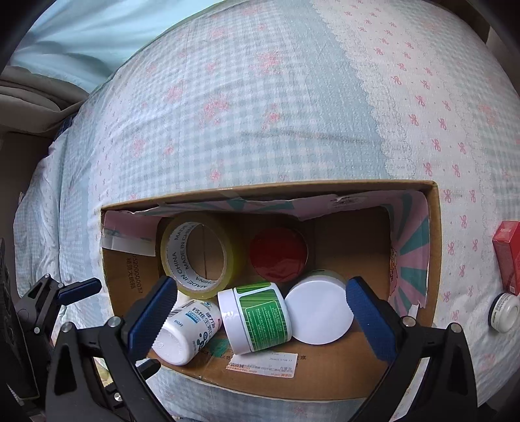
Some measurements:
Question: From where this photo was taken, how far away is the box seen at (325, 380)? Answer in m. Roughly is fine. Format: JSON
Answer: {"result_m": 0.12}

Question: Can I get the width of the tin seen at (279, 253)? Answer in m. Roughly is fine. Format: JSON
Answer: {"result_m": 0.05}

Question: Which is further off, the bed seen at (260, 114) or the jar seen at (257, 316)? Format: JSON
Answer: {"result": "bed"}

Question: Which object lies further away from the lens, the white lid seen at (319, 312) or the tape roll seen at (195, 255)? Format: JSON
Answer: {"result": "tape roll"}

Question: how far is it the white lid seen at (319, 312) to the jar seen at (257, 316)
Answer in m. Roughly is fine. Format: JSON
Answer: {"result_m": 0.06}

